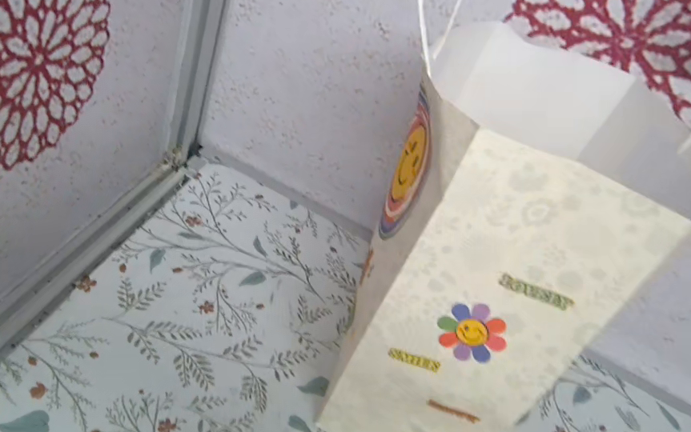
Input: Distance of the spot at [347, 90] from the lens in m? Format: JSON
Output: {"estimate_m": 0.598}
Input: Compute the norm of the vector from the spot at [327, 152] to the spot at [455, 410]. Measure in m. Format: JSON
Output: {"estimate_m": 0.339}
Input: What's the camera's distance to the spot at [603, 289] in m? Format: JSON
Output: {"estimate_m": 0.310}
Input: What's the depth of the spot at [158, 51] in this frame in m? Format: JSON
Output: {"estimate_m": 0.541}
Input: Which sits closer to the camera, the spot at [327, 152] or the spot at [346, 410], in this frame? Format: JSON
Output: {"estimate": "spot at [346, 410]"}
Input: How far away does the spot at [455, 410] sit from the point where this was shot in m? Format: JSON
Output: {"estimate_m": 0.382}
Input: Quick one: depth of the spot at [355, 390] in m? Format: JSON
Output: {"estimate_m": 0.403}
